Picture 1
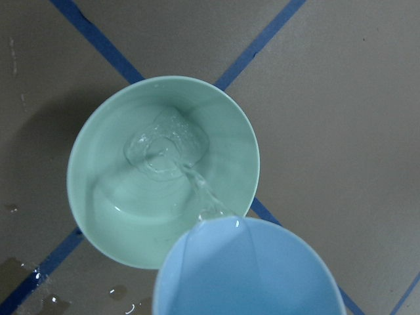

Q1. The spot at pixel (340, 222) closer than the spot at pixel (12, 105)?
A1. No.

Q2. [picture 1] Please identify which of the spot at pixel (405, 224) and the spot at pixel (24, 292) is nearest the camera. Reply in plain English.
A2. Out of the spot at pixel (405, 224) and the spot at pixel (24, 292), closest to the camera is the spot at pixel (24, 292).

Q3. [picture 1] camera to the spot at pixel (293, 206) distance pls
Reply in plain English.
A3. The distance from the camera to the spot at pixel (293, 206) is 28.9 centimetres.

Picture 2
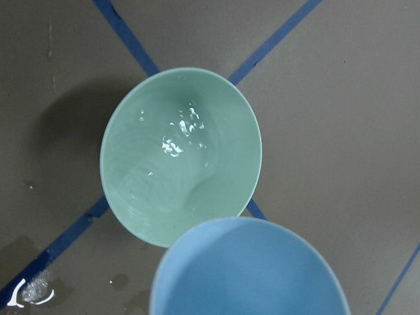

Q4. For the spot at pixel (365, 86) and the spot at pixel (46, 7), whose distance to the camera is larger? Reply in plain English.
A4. Of the pair the spot at pixel (365, 86) and the spot at pixel (46, 7), the one farther out is the spot at pixel (365, 86).

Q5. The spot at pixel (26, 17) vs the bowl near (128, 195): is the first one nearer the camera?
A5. Yes.

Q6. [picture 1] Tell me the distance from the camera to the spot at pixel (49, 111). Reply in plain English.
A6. Measured from the camera, the spot at pixel (49, 111) is 19.0 centimetres away.

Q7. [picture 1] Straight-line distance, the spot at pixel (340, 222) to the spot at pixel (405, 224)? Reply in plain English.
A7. The distance of the spot at pixel (340, 222) from the spot at pixel (405, 224) is about 11.3 centimetres.

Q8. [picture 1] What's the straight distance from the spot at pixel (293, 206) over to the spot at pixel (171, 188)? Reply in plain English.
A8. The spot at pixel (171, 188) lies at a distance from the spot at pixel (293, 206) of about 12.7 centimetres.

